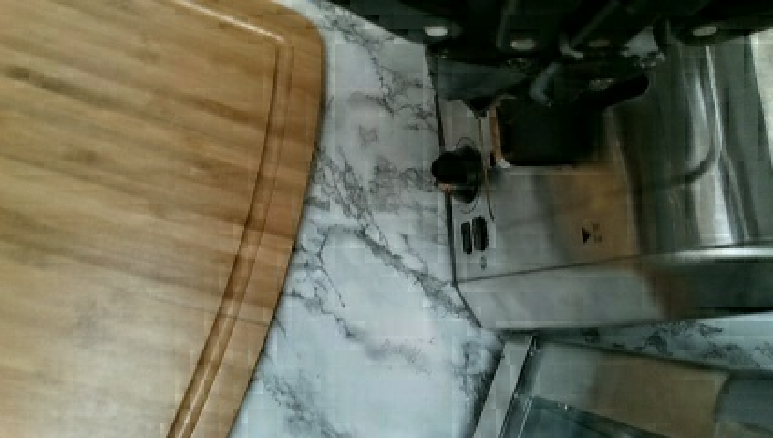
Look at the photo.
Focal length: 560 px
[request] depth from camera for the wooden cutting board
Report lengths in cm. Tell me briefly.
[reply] About 28.0 centimeters.
